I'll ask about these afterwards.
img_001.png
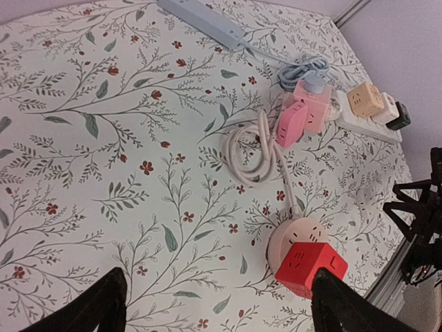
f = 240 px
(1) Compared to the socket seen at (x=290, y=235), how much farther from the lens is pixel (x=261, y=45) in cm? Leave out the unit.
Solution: 13.3
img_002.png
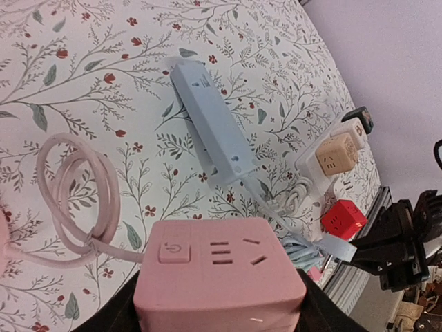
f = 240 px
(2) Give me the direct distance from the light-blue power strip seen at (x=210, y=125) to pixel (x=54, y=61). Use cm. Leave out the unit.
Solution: 21.7
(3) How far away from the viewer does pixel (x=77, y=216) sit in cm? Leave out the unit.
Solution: 21.4
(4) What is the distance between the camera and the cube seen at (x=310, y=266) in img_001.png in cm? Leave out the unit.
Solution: 23.4
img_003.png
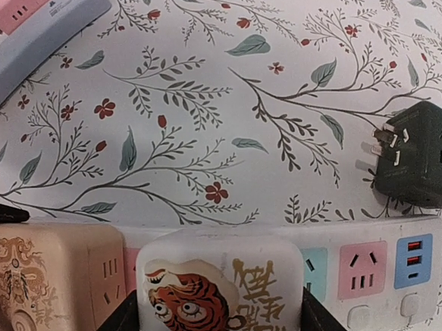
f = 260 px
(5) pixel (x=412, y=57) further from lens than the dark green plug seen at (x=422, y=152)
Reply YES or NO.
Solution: YES.
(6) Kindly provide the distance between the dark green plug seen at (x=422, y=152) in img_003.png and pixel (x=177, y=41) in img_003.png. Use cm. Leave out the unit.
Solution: 18.8
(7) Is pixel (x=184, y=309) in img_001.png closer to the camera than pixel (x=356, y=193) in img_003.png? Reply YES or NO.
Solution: NO.
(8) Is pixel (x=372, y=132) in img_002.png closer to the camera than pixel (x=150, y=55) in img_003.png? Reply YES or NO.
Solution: NO.
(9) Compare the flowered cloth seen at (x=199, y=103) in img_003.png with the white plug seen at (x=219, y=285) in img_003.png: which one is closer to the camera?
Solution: white plug
